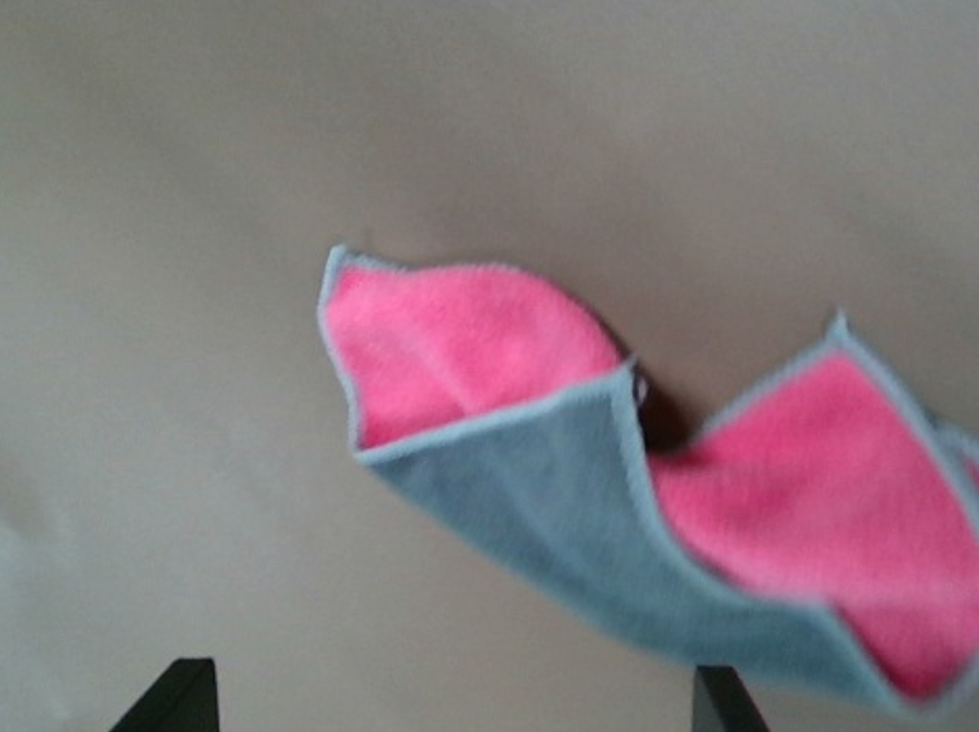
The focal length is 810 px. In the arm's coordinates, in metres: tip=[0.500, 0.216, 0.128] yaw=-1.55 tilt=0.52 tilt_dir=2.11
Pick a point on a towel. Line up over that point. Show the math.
Towel: at (833, 543)
Where the gripper would land: (606, 495)
Error right in the image ≈ 0.063 m
Error up in the image ≈ -0.003 m
Image right, in the arm's axes = (cos(yaw), sin(yaw)) = (cos(-1.55), sin(-1.55)) = (0.021, -1.000)
Image up, in the arm's axes = (-sin(yaw), cos(yaw)) = (1.000, 0.021)
Move = error right × image right + error up × image up = 0.063 × (0.021, -1.000) + (-0.003) × (1.000, 0.021) = (-0.002, -0.063) m
New position = tip + move = (0.500, 0.216) + (-0.002, -0.063) = (0.498, 0.153) m
Distance to move = √((-0.002)² + (-0.063)²) = 0.063 m
Lined up before the move (within 0.02 m)? 0.063 ≥ 0.02, so no
